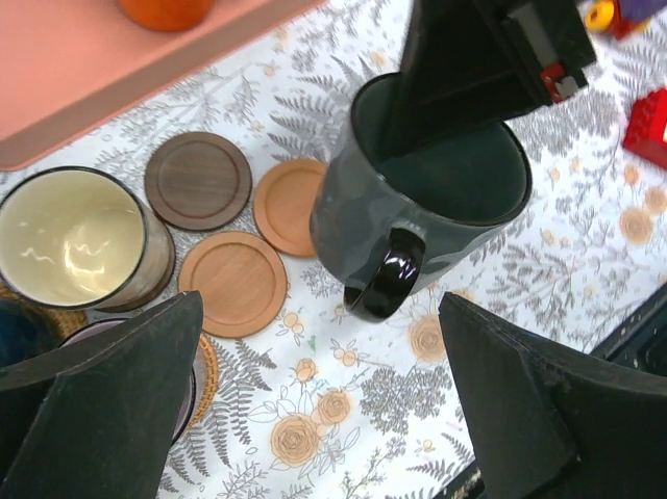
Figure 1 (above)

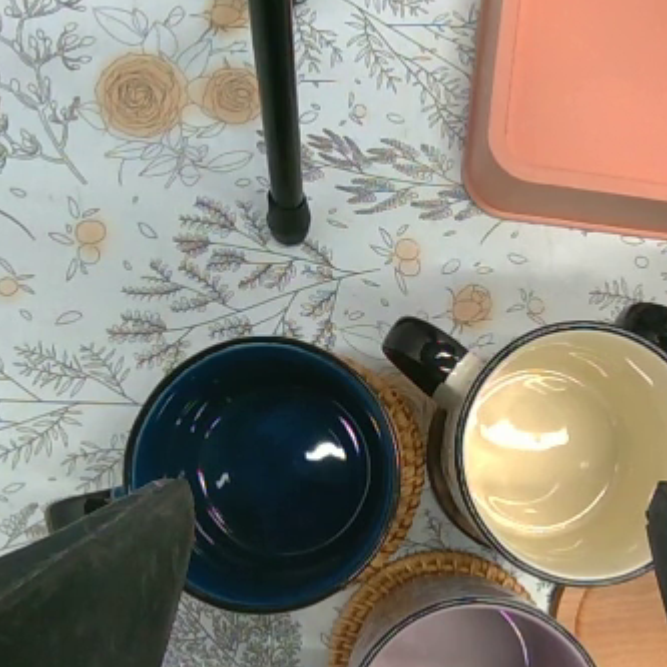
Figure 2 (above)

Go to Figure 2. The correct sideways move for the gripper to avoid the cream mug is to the left.
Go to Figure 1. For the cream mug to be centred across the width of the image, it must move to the right.
